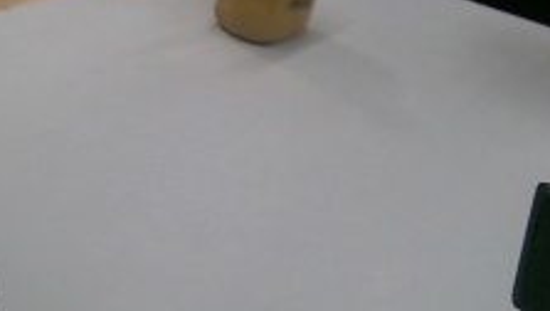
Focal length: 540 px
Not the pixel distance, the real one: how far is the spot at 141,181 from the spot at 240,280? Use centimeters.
Best guess: 7.9 cm.
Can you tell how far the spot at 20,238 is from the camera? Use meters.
That's 0.225 m.
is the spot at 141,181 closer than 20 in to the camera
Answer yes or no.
Yes
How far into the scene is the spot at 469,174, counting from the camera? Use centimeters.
Its depth is about 34.2 cm.
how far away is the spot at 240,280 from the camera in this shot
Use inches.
I'd say 9.3 in.
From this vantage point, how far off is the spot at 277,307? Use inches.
Roughly 9.0 in from the viewpoint.
